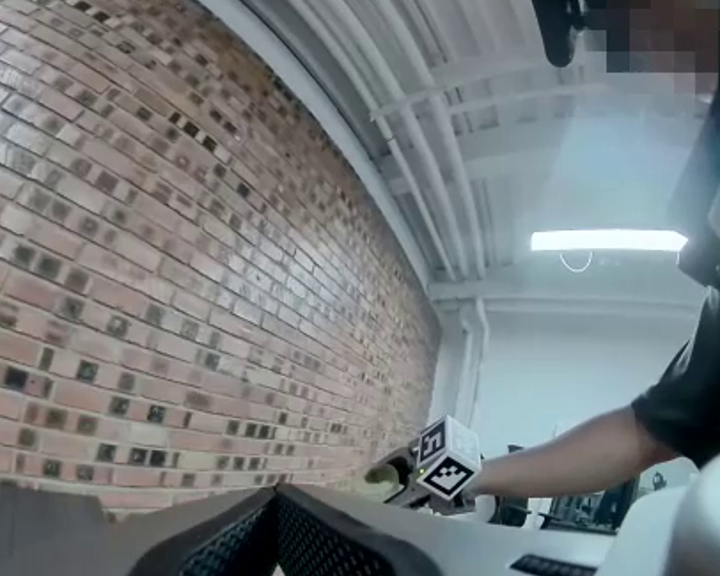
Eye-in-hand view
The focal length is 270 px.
how far between the point at [153, 224] and the point at [463, 365]
In centimeters, please. -> 284
What depth does the camera see the point at [153, 224] at? In centimeters, please. -> 54
What distance separates the point at [461, 357] from the camera? In centimeters, please. -> 301
How much is the distance from the point at [511, 419] to the point at [453, 355]? In centimeters, please. -> 92
How far do you reckon the point at [424, 401] is from the point at [142, 155]? In centimeters, please. -> 285
